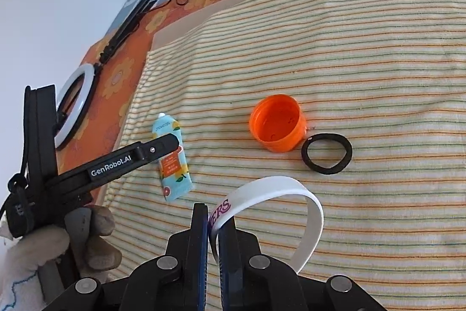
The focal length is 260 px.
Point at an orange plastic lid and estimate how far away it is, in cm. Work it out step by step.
Location: (278, 120)
Endpoints: (259, 141), (298, 103)
Apparent size = √((298 - 259)² + (141 - 103)²) = 54 px
Physical size ≈ 4.7 cm
Distance = focal length × physical size / apparent size = 260 × 4.7 / 54 = 22.6 cm
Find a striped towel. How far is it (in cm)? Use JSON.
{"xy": [432, 66], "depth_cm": 16.0}
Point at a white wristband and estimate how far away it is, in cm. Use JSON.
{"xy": [256, 192], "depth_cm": 10.9}
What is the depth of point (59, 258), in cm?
17.2
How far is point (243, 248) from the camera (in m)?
0.088
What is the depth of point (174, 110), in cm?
32.4
